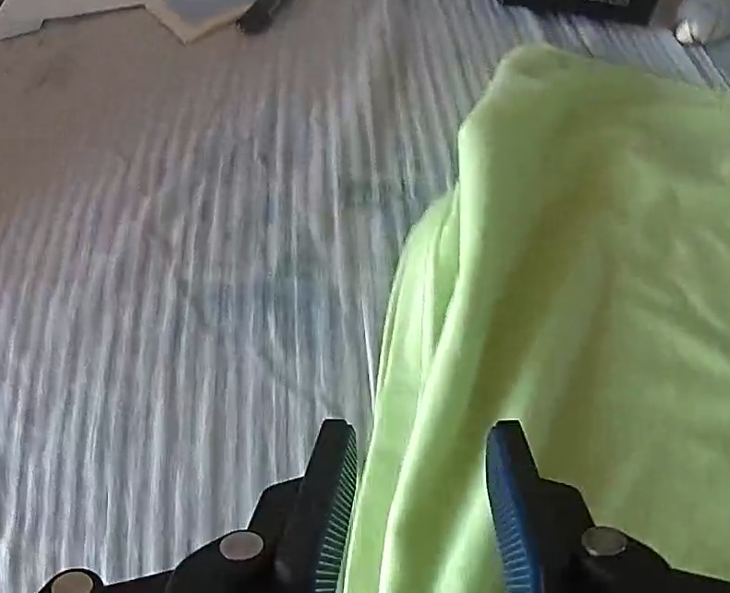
Query: The lime green T-shirt at 700,312 and point 453,551: distance? Give it in mm.
Result: approximately 148mm
